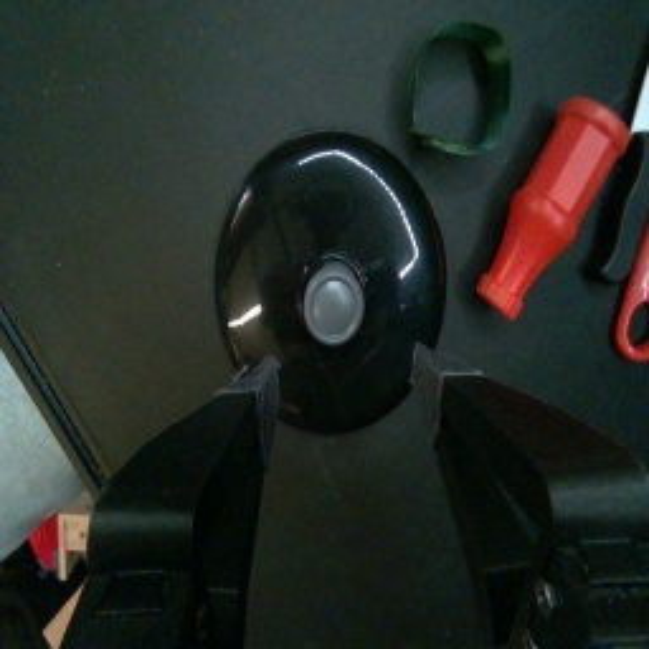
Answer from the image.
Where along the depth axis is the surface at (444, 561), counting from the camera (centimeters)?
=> 24.5 centimeters.
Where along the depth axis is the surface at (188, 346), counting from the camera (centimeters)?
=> 21.8 centimeters.
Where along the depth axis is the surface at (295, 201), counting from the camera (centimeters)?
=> 19.5 centimeters.
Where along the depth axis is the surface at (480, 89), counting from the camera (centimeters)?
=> 19.0 centimeters.
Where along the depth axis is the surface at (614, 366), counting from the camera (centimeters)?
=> 21.6 centimeters.
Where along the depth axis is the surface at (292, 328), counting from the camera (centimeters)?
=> 20.5 centimeters.
